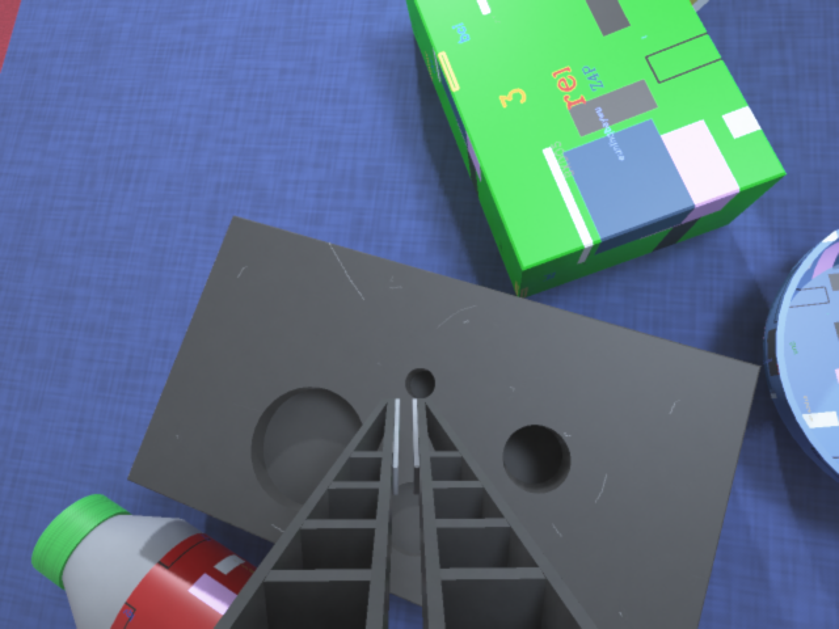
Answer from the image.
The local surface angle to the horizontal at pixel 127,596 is 17°.
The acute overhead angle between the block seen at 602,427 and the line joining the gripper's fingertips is 19°.
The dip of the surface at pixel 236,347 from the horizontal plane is 0°.
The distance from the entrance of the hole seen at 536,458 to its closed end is 0.9in.
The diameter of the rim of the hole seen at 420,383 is 0.4in.
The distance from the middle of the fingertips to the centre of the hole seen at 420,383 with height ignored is 0.3in.
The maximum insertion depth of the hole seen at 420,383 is 0.4in.
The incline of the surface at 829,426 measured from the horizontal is 0°.
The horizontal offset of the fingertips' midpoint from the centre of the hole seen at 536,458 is 1.3in.
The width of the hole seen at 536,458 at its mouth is 0.7in.
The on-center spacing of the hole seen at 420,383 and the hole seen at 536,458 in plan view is 1.5in.
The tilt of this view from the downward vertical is 14°.
